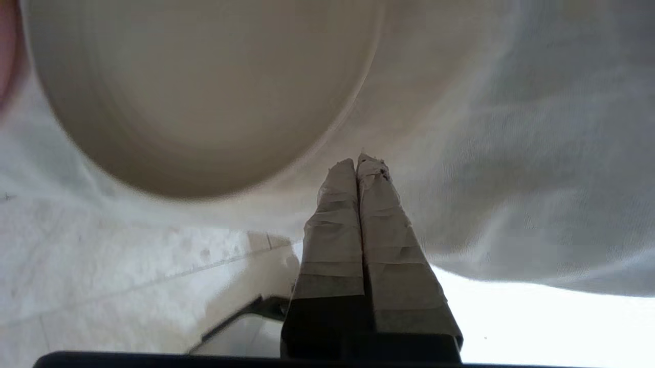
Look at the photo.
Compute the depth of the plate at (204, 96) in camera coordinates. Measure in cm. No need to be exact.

Around 19cm

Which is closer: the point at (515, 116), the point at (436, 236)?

The point at (515, 116)

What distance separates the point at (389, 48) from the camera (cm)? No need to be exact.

Around 16cm

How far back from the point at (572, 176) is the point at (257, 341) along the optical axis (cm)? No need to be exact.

Around 30cm

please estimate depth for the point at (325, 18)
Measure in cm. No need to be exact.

Around 16cm

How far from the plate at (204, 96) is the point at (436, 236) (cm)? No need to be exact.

Around 15cm

